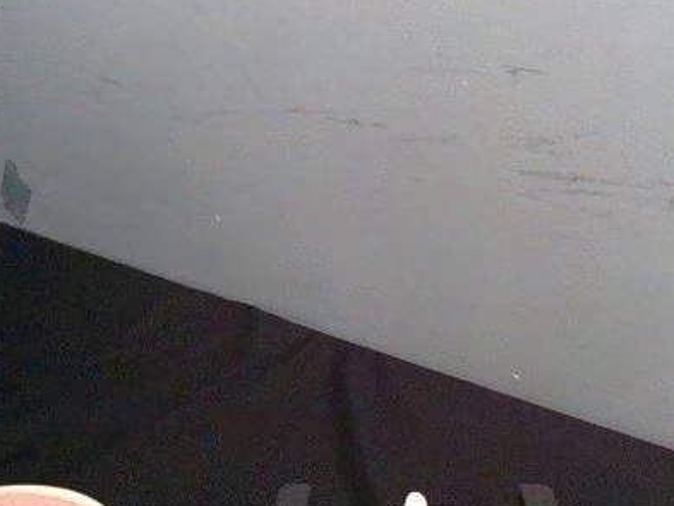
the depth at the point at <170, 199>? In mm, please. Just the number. 640
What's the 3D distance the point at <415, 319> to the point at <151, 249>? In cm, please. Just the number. 30.6
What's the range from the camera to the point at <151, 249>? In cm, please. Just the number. 68.4
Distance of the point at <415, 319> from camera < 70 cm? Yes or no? Yes.
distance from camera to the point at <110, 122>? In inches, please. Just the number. 25.8
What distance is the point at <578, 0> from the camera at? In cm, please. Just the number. 36.4
